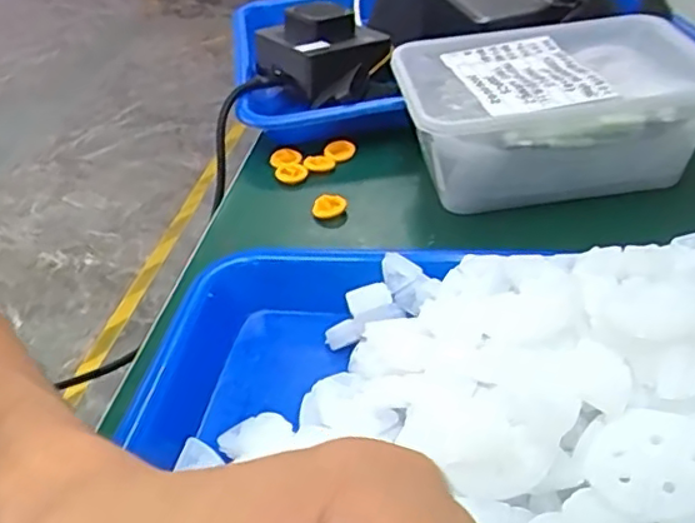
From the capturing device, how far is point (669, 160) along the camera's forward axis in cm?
38.5

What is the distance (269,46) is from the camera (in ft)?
1.680

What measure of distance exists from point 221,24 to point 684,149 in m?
2.277

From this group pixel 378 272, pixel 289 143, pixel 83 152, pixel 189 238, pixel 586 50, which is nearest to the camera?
pixel 378 272

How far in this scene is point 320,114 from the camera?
45.8 cm

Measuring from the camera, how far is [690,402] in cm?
22.1

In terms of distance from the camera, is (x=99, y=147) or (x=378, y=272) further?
(x=99, y=147)

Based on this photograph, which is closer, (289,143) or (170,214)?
(289,143)

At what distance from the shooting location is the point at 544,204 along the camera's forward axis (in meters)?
0.396

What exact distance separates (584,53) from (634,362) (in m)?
0.258

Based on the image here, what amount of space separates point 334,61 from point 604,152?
0.680ft

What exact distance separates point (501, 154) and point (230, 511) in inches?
11.51

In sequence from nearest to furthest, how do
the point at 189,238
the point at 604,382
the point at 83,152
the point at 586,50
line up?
the point at 604,382 → the point at 586,50 → the point at 189,238 → the point at 83,152

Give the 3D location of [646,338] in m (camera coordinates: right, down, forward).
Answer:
(0.096, 0.025, 0.226)

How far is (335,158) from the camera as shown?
0.460m

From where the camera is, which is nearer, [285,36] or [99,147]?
[285,36]

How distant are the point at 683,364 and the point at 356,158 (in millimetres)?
276

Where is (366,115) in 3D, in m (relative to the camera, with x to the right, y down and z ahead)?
(0.012, -0.093, 0.454)

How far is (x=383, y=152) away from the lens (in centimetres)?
45.9

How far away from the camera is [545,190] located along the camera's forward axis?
1.281 feet

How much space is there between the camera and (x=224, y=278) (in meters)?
0.327

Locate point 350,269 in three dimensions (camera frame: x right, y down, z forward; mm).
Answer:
(1, 4, 327)

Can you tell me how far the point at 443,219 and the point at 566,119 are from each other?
3.41 inches
